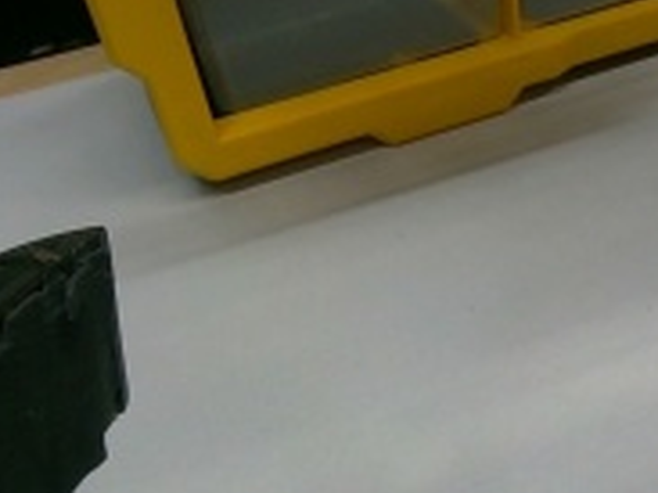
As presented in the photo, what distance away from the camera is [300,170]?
29.7 centimetres

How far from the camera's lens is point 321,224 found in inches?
10.53

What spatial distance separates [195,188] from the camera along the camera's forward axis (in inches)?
11.82

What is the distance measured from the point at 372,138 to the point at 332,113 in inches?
1.05

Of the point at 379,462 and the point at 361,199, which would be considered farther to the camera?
the point at 361,199

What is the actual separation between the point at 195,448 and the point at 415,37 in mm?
167

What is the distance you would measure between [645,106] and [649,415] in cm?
15.2

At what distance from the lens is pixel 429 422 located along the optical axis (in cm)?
19.3

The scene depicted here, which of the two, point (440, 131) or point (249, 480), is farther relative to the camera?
point (440, 131)

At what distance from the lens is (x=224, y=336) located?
233 millimetres

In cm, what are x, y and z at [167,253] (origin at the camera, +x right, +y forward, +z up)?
(-5.3, 27.2, -0.2)

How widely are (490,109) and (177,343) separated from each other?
0.492 feet

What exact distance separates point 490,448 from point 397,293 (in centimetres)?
6.3

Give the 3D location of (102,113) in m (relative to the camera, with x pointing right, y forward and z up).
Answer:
(-0.100, 0.366, 0.060)

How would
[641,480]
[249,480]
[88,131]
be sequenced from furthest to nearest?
[88,131], [249,480], [641,480]

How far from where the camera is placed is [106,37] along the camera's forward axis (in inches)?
9.83

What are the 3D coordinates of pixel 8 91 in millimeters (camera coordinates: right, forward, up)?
(-169, 442, 83)

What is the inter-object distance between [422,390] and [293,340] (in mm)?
43

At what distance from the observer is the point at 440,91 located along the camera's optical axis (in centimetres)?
29.0

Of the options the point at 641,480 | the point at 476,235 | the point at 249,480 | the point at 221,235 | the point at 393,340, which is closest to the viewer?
the point at 641,480

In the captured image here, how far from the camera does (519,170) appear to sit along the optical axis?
0.271 m

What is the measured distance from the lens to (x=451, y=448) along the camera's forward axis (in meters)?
0.186

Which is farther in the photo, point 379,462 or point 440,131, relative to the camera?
point 440,131
